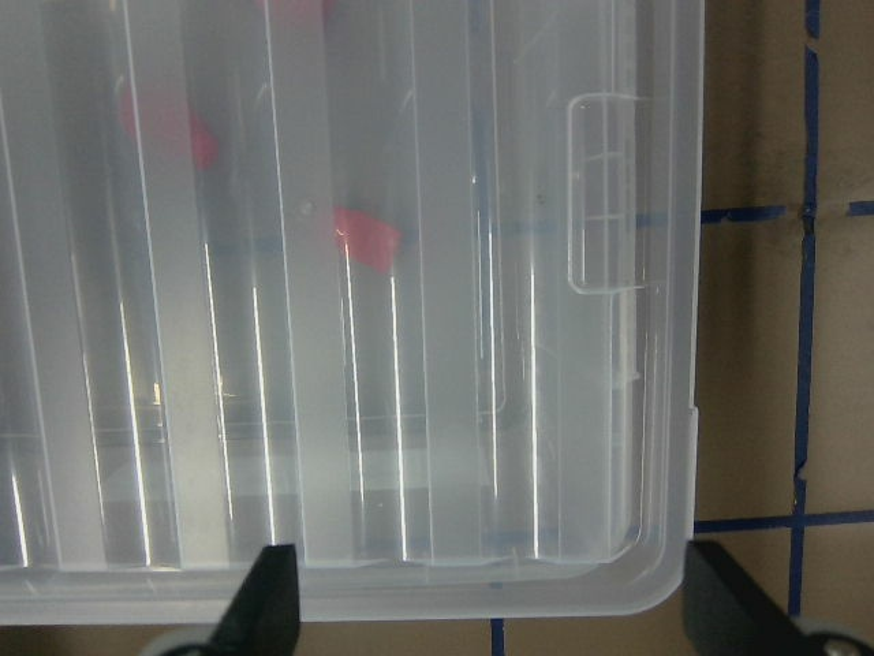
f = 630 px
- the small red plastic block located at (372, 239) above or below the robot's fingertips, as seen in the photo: Above.
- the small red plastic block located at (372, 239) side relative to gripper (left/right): Left.
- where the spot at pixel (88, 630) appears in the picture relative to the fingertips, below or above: Below.
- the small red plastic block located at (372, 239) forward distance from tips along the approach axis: 22.2 cm.
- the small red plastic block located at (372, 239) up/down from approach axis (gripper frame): Up by 9.0 cm.
